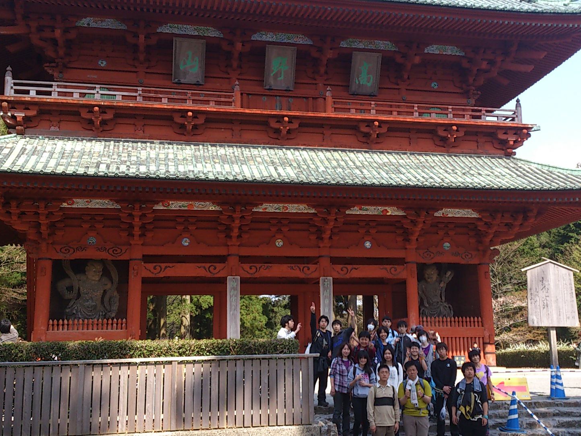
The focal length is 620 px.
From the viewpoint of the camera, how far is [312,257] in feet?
56.9

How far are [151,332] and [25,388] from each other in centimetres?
2579

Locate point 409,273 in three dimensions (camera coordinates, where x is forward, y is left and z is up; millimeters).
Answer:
(16917, -3283, -1538)

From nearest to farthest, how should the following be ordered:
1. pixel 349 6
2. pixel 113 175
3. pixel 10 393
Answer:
pixel 10 393, pixel 113 175, pixel 349 6

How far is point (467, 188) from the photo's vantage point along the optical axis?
15109 mm

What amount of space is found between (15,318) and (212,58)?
69.4ft

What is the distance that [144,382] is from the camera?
10.7 m

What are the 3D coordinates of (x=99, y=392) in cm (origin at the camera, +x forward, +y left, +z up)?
(1058, 320, -293)

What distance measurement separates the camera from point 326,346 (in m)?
11.6

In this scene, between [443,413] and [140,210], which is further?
[140,210]

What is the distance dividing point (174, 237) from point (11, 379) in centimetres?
640

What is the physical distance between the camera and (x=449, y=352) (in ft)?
54.9

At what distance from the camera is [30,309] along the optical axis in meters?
18.3

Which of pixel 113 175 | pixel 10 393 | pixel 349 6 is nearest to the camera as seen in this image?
pixel 10 393

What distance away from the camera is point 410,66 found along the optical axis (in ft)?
61.1

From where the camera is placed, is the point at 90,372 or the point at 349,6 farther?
the point at 349,6

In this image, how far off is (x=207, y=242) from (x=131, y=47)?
20.3ft

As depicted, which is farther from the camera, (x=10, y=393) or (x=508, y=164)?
(x=508, y=164)

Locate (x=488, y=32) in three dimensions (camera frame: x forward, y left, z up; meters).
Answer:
(17.65, -5.73, 5.37)

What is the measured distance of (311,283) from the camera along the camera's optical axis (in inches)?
758

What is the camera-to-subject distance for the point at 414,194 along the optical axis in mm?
15176

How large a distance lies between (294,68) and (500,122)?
20.4 feet

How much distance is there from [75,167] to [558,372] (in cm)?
1181
